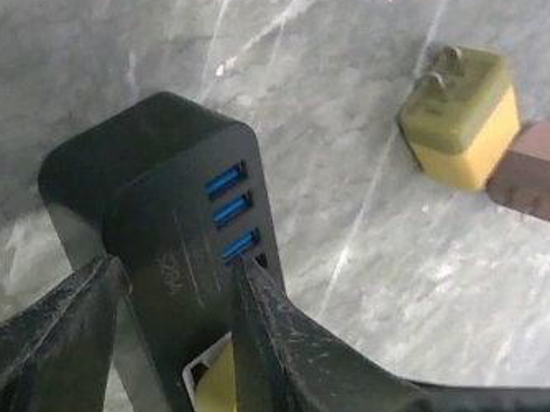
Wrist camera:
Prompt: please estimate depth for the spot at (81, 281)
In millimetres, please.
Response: Maybe 120mm.

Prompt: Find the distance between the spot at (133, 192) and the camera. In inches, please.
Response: Maybe 5.6in.

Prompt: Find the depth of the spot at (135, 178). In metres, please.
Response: The depth is 0.142m.

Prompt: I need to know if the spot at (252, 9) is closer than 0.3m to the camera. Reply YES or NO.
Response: YES

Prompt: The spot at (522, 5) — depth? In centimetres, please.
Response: Roughly 30.1cm.

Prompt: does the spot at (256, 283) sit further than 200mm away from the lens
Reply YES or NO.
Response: NO

